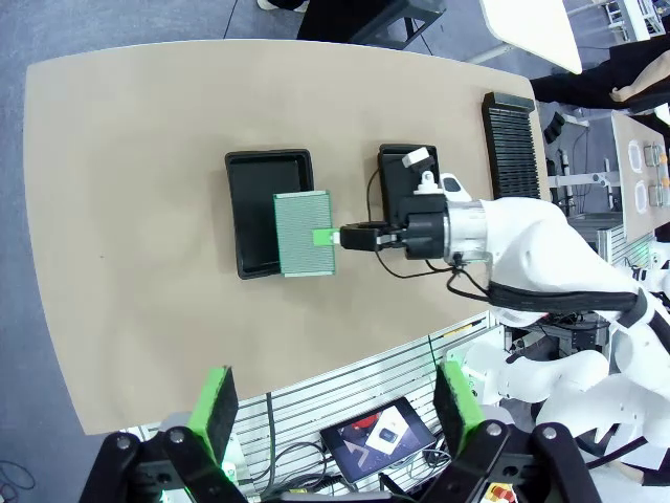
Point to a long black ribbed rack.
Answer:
[511,141]

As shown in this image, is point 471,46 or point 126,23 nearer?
point 126,23

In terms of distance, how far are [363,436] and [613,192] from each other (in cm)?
329.3

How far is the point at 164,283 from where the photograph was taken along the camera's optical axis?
527 mm

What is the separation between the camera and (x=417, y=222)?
0.474 m

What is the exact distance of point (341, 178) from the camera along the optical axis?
25.70 inches

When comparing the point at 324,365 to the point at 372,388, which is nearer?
the point at 324,365

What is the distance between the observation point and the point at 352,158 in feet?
2.162

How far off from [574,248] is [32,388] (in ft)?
5.528

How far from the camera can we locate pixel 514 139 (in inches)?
33.12

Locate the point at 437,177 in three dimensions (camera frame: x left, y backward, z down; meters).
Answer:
(-0.204, -0.725, -0.156)

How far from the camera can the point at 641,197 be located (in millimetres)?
1449

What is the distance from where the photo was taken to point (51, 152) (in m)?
0.430

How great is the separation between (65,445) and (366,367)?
1311 millimetres

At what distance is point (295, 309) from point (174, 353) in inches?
8.41

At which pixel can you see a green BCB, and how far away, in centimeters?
(304, 232), 52.6 centimeters

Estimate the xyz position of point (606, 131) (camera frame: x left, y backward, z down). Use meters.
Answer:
(-2.789, -3.011, -1.273)

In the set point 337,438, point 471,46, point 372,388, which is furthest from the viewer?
point 471,46

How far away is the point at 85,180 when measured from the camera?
46.0 cm
